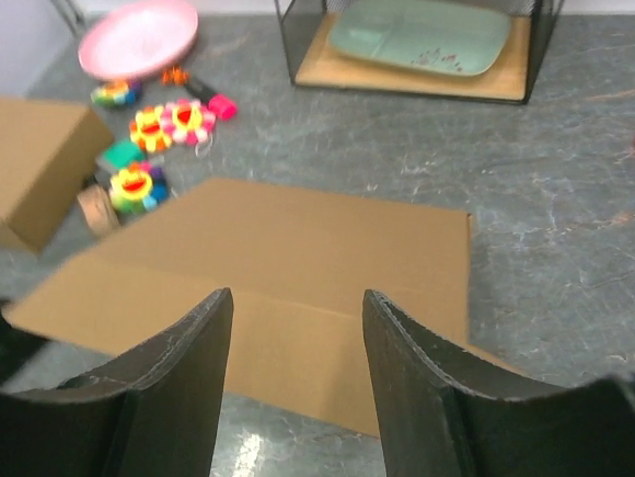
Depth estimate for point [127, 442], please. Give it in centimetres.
5.9 centimetres
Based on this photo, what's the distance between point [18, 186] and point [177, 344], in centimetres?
49.4 centimetres
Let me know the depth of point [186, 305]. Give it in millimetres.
256 millimetres
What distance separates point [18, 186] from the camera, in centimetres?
47.1 centimetres
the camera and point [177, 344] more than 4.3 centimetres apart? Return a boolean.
true
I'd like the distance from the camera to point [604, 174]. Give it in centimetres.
44.8 centimetres
